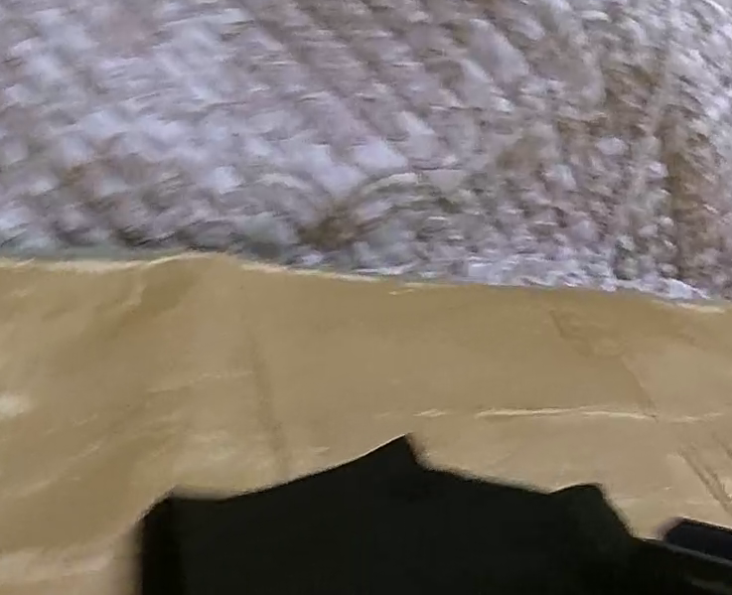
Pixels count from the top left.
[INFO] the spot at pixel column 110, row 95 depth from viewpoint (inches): 16.2
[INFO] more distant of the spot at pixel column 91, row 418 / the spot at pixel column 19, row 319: spot at pixel column 19, row 319
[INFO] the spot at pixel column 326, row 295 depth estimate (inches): 16.4
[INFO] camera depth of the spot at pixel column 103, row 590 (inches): 6.9
